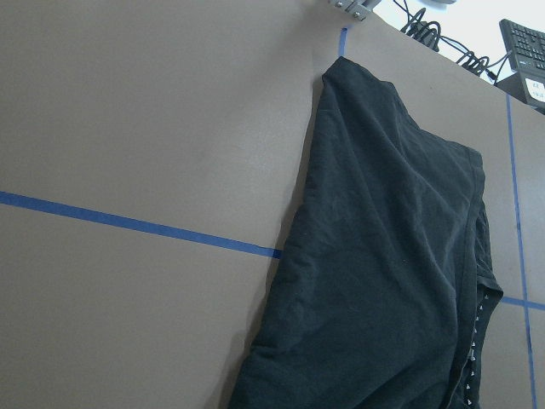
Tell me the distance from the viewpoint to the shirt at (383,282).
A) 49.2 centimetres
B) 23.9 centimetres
A) 49.2 centimetres

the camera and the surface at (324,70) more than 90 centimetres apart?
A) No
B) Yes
A) No

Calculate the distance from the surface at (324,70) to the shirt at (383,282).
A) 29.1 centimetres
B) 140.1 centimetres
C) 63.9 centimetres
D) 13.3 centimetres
A) 29.1 centimetres

